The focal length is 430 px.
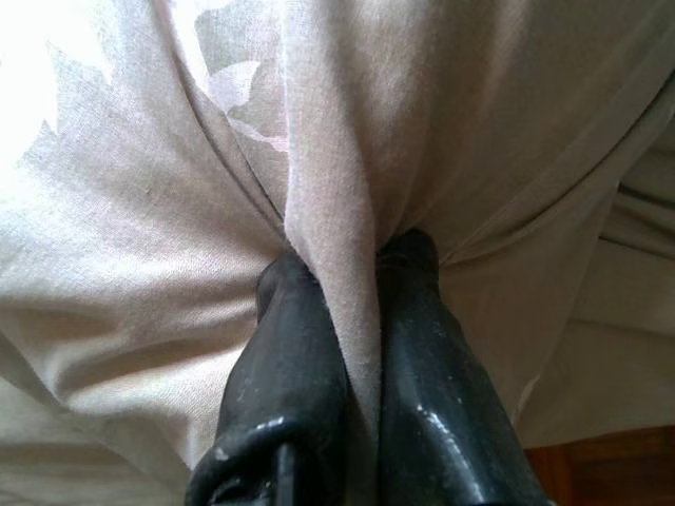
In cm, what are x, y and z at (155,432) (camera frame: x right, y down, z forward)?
(-4.8, 5.0, 11.3)

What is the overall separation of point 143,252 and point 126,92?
3.3 cm

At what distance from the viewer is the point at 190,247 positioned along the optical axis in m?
0.09

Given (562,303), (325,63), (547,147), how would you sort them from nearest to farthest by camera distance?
(325,63) → (547,147) → (562,303)

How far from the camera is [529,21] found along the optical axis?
0.06 m

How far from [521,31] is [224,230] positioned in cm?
6.7

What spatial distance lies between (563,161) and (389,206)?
46mm

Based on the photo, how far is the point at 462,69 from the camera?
0.210 feet

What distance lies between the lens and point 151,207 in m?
0.09

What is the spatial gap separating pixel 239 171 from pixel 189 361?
0.05 meters

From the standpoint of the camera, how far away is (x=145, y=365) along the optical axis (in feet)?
0.34

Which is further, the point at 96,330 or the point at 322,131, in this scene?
the point at 96,330

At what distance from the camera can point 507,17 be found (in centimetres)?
6.2

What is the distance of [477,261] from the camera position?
10.8cm

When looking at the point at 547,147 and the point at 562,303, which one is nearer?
the point at 547,147

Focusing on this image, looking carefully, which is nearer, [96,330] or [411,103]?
[411,103]

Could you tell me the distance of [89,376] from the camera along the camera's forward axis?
10.5 cm

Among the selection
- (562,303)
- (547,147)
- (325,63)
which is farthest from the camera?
(562,303)

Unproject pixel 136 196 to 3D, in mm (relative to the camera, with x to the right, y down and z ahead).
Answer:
(-42, -11, 89)

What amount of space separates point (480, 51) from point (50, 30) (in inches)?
3.25

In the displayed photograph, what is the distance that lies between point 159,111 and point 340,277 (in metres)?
0.05

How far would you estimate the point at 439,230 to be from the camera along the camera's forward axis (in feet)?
0.30

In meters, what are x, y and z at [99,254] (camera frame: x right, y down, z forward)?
(-0.051, 0.002, 0.092)
